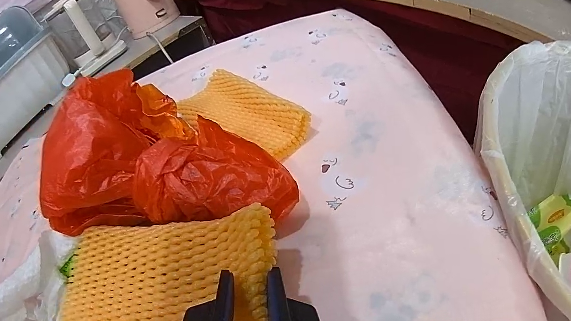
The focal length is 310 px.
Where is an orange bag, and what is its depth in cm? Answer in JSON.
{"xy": [205, 179], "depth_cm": 15.7}
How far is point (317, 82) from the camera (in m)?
0.25
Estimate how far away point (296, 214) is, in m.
0.18
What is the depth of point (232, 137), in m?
0.18
